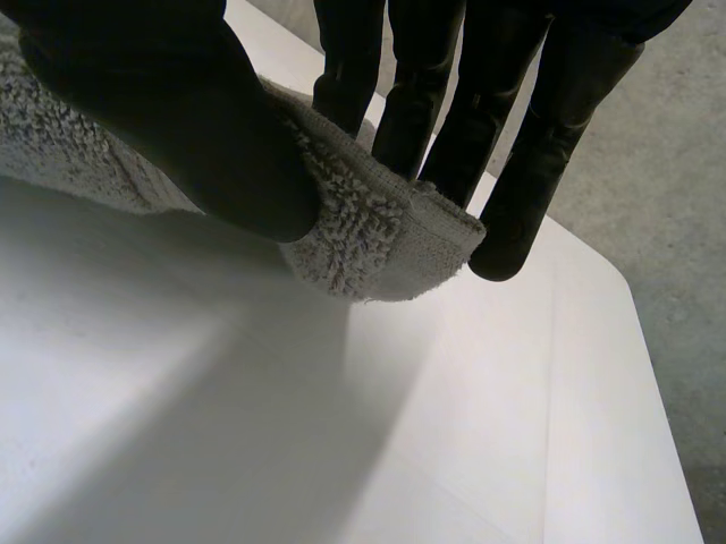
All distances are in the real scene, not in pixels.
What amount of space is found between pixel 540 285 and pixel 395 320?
0.228 meters

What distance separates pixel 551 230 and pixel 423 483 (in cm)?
48.4

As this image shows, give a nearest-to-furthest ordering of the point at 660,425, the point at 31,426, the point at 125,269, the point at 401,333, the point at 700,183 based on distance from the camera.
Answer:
1. the point at 31,426
2. the point at 125,269
3. the point at 401,333
4. the point at 660,425
5. the point at 700,183

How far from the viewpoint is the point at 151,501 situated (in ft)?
0.497

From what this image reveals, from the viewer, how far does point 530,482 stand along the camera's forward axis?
0.820ft

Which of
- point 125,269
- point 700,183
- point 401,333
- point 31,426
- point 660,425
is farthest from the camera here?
point 700,183

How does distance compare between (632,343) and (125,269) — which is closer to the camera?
(125,269)

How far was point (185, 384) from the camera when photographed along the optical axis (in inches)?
7.36

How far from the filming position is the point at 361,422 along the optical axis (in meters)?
0.219

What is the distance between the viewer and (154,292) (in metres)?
0.211

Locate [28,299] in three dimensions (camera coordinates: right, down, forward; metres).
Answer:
(-0.133, 0.013, 0.178)

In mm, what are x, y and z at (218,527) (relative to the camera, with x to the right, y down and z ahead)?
(-49, 91, 155)

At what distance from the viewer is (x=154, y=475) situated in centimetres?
15.8

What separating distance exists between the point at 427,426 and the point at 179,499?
0.129 meters

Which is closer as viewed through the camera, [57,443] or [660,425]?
[57,443]

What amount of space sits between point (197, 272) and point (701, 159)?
2.098ft

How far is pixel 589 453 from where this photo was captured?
298 mm

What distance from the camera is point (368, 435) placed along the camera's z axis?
215mm

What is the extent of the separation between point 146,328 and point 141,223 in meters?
0.068

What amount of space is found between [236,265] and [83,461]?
12.3 cm

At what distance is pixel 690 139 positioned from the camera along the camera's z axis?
56.5 cm

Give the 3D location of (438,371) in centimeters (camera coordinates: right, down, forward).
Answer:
(4.9, 6.4, 27.6)
